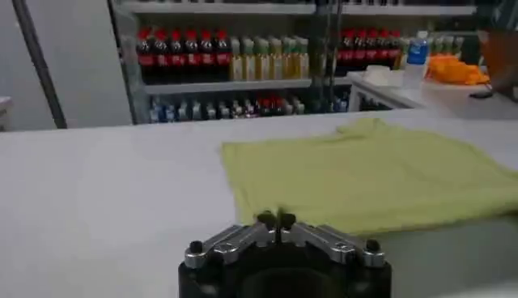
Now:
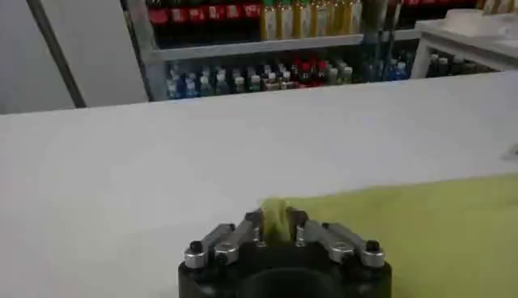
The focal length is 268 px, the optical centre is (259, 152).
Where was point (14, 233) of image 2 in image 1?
[77, 189]
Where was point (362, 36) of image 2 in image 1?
[310, 80]
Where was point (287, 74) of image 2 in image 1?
[251, 108]
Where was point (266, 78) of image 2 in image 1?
[234, 111]
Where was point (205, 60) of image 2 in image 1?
[183, 95]
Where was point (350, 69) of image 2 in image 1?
[303, 105]
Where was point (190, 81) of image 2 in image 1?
[169, 111]
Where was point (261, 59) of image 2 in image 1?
[231, 96]
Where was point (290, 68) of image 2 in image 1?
[254, 103]
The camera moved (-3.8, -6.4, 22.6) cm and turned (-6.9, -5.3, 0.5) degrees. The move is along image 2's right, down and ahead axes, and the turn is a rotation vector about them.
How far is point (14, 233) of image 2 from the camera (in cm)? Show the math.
Match in image 1: (77, 189)
Lens distortion: small
Corrected for the turn = (77, 189) rotated by (6.9, 5.3, -0.5) degrees = (113, 157)
Shift in x = 113 - 14 = 99 px
Pixels from centre = 113 - 259 = -146 px
Depth = (focal length * move right - pixels from centre * move ahead) / shift = (268 * (-3.8) - (-146) * 22.6) / 99 = (-1018.4 - (-3299.6)) / 99 = 2281.2 / 99 = 23.0 cm
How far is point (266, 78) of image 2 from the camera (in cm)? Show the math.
Match in image 1: (234, 111)
Lens distortion: small
Corrected for the turn = (234, 111) rotated by (6.9, 5.3, -0.5) degrees = (258, 78)
Shift in x = 258 - 266 = -8 px, too small to triangulate
Estimated depth ~ 120.1 cm
